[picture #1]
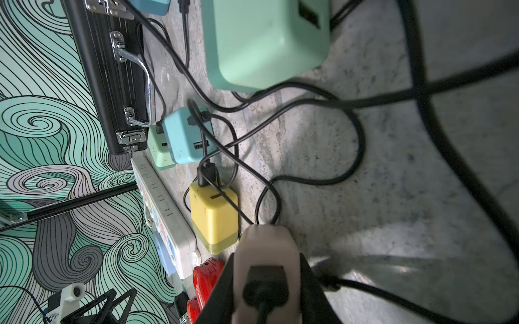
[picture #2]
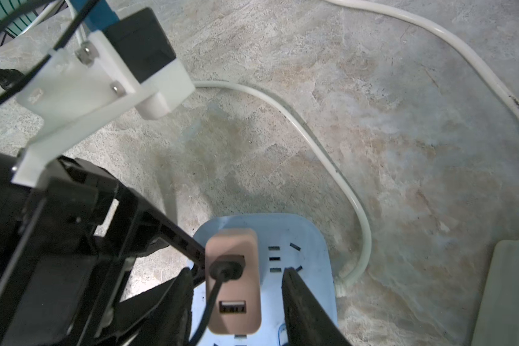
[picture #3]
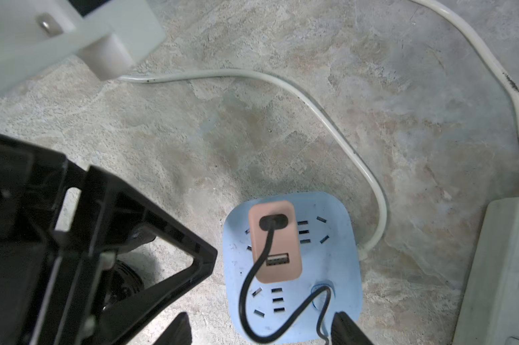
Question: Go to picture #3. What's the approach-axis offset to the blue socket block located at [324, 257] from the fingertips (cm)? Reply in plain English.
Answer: Projected onto the approach axis, the distance from the fingertips to the blue socket block located at [324, 257] comes to 6.5 cm.

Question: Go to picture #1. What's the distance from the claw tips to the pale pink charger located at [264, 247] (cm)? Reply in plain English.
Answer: From the end effector fingertips to the pale pink charger located at [264, 247] it is 2.7 cm.

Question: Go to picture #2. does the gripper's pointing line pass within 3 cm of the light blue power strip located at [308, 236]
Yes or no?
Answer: No.

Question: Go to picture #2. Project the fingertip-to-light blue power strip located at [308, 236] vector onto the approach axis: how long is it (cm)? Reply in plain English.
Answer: The forward offset of the light blue power strip located at [308, 236] from the gripper's fingertips along the tool axis is 4.1 cm.

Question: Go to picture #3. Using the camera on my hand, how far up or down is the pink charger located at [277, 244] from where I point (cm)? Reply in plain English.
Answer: In the gripper's frame, the pink charger located at [277, 244] sits relative to its pointing line, up or down, at 1.5 cm up.

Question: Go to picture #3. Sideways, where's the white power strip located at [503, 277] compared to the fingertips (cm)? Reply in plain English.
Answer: The left-right offset of the white power strip located at [503, 277] with respect to the end effector is 17.5 cm right.

